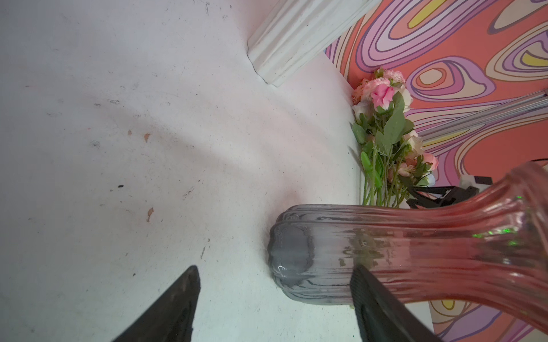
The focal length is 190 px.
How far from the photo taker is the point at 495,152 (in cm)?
62.4

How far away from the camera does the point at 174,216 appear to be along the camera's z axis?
0.560 ft

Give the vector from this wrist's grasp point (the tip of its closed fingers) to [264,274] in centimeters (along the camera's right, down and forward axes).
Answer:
(-1.3, 6.2, 12.4)

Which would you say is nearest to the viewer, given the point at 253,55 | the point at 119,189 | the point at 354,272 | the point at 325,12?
the point at 354,272

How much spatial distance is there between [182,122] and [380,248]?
0.690 ft

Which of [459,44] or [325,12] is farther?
[459,44]

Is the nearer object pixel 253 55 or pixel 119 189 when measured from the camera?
pixel 119 189

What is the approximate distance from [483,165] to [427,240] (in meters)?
0.77

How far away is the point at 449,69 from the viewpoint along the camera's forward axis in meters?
0.56

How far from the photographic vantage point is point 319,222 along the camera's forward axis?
190mm

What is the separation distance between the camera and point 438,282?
5.02 inches

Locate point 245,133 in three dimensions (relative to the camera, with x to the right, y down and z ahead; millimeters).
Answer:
(-40, -42, 251)

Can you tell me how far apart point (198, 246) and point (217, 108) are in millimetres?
145

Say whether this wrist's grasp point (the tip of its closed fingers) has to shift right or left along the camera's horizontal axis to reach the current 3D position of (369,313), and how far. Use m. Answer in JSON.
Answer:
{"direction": "right", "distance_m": 0.039}

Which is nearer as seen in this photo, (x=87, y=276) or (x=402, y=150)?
(x=87, y=276)

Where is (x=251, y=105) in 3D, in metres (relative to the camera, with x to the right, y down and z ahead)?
(-0.035, -0.083, 0.271)

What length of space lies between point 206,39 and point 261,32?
0.08 m

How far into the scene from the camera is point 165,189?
17.1 centimetres

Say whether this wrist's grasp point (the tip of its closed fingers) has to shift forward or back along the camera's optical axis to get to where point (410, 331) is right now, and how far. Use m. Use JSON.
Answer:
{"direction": "back", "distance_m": 0.036}

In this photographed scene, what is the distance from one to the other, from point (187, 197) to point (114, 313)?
88mm

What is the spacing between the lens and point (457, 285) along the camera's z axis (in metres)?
0.12

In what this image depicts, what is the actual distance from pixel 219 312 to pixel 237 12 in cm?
37.6

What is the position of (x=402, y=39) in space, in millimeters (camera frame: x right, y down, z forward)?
(338, -320, 510)

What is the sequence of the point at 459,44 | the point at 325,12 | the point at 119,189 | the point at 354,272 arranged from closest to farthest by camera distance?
the point at 354,272
the point at 119,189
the point at 325,12
the point at 459,44

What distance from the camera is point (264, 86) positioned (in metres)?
0.30

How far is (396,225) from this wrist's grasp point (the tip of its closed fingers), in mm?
109

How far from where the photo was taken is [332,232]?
175 mm
